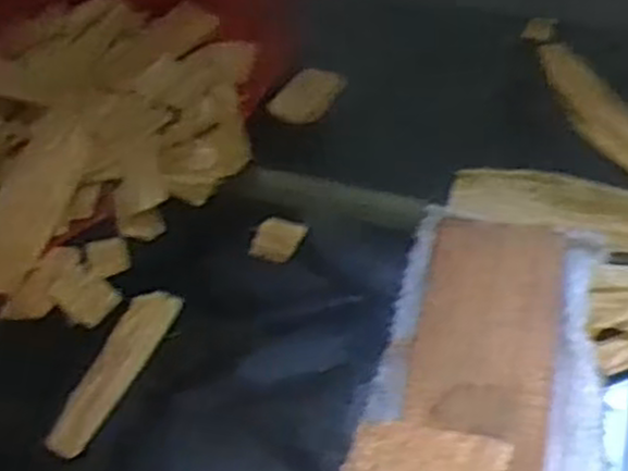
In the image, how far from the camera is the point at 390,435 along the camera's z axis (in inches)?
9.20

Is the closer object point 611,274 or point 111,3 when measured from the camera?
point 611,274

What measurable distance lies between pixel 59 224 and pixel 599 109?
28.9cm

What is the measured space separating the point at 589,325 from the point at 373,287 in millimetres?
103

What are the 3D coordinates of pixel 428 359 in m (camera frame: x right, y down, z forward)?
(0.048, 0.052, 0.352)

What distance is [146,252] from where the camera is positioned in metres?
0.436

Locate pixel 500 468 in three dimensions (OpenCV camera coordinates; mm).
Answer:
(49, 62, 219)

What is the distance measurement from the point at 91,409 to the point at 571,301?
0.719ft

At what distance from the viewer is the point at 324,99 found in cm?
48.3

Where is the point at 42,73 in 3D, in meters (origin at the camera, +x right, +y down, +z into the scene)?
(-0.149, -0.089, 0.484)

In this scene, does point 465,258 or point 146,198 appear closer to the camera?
point 465,258

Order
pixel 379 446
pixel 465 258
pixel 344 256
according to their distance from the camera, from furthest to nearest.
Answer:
pixel 344 256 > pixel 465 258 > pixel 379 446

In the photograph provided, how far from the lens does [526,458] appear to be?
0.321m

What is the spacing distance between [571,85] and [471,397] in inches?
7.79

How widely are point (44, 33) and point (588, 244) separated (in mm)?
318

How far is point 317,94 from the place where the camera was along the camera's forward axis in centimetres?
48.1

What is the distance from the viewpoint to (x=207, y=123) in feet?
1.544

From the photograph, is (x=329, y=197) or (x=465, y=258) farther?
(x=329, y=197)

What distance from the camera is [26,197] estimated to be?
1.434 feet

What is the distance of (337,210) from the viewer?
440 millimetres

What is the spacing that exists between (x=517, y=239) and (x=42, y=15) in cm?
29.5

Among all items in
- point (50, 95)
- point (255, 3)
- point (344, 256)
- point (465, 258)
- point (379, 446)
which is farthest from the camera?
point (255, 3)

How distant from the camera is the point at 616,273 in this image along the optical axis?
0.386m
